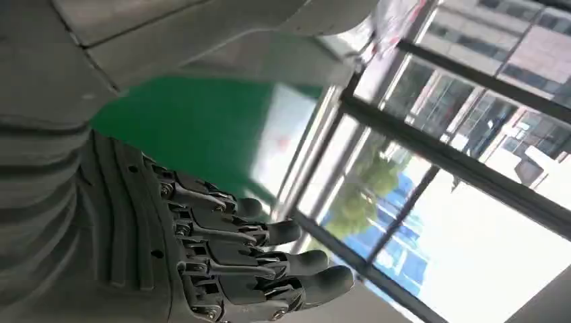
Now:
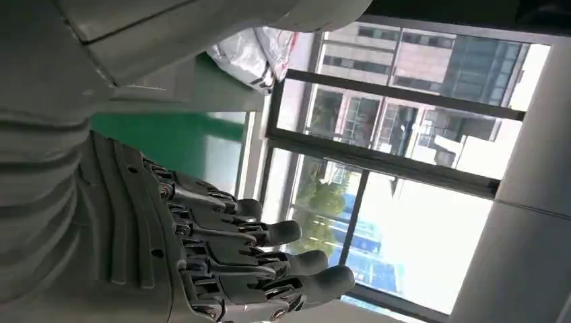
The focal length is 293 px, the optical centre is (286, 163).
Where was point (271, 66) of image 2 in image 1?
[377, 39]
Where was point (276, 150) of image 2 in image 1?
[346, 116]
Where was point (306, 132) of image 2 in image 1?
[382, 104]
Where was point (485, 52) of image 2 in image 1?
out of view
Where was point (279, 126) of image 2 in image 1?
[356, 91]
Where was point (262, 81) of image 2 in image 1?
[359, 56]
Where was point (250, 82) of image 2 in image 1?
[343, 54]
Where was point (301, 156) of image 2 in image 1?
[368, 128]
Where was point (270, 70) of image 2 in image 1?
[374, 43]
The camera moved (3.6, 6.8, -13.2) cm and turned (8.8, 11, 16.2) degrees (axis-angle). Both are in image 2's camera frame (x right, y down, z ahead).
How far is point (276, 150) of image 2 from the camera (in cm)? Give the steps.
Same point in image 1: (346, 116)
Lens distortion: small
With the camera's turn undone = (346, 116) rotated by (-8.8, -11, -16.2) degrees = (280, 155)
Disparity in y = 155 − 150 = 5 px, too small to triangulate
Depth ≈ 288.3 cm
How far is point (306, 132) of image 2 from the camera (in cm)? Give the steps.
Same point in image 1: (382, 104)
Lens distortion: small
With the camera's turn undone = (382, 104) rotated by (-8.8, -11, -16.2) degrees = (309, 135)
Disparity in x = 309 − 306 = 3 px, too small to triangulate
Depth ≈ 279.0 cm
